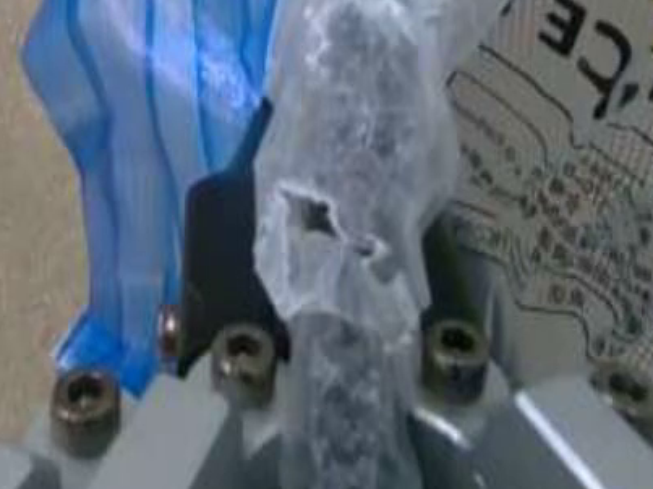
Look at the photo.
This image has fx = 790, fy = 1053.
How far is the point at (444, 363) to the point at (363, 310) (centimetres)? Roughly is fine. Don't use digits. One centimetre.
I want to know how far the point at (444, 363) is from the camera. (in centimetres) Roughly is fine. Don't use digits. Eleven centimetres.
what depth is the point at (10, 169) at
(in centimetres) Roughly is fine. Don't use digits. Forty-four centimetres.
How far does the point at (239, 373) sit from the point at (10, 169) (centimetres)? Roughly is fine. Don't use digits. Thirty-eight centimetres.
